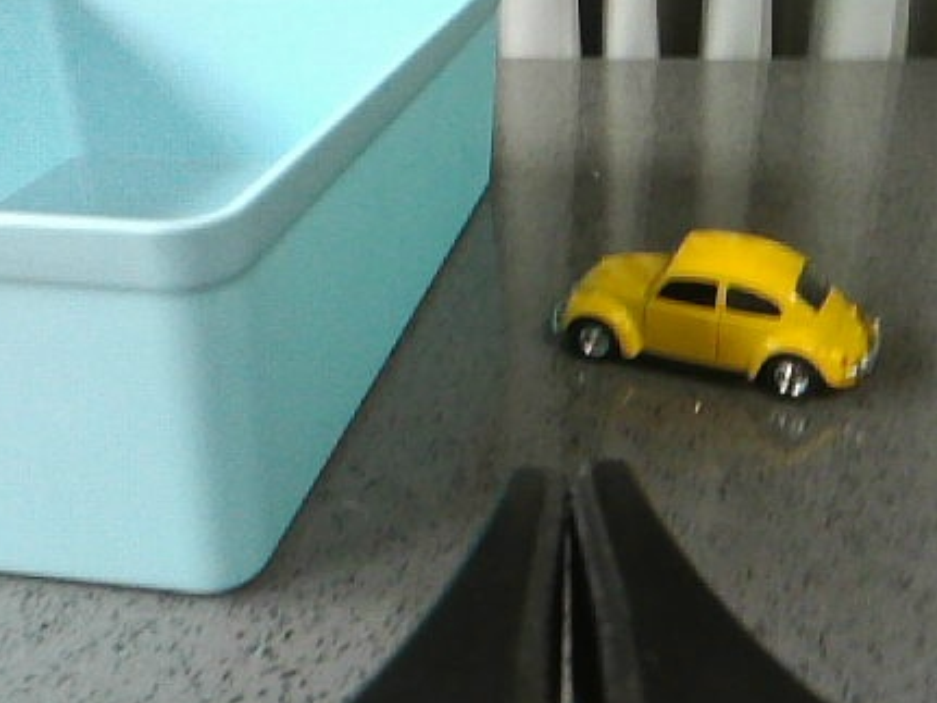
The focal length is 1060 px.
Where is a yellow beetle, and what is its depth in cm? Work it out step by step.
Pixel: (733, 303)
Edges: (580, 278), (879, 337)
Apparent size = √((879 - 580)² + (337 - 278)²) = 305 px
Physical size ≈ 10.5 cm
Distance from the camera = focal length × physical size / apparent size = 1060 × 10.5 / 305 = 36.5 cm
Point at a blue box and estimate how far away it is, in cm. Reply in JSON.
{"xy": [192, 179], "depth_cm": 53.1}
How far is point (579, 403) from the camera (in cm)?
35.4
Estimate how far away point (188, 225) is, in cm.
21.6
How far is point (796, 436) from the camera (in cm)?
33.5
